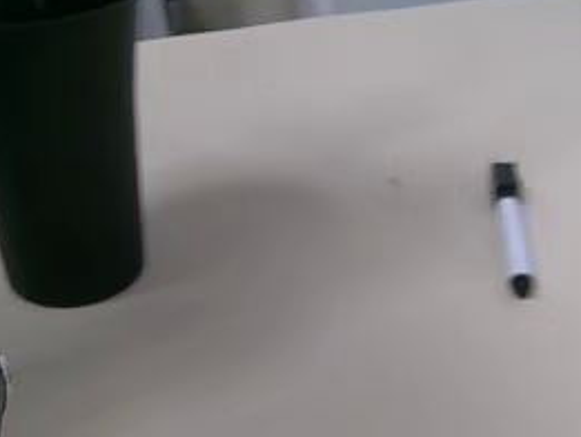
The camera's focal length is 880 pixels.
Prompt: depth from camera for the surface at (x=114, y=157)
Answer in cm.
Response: Somewhere near 33.2 cm.

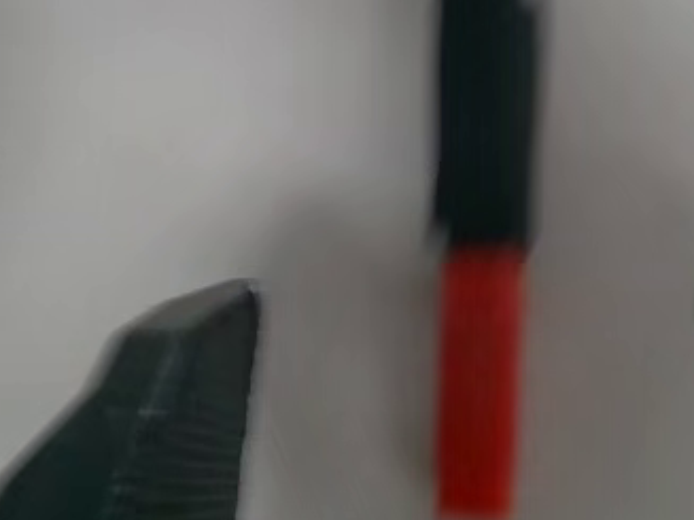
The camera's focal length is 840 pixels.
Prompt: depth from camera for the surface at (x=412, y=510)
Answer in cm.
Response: Somewhere near 10.9 cm.

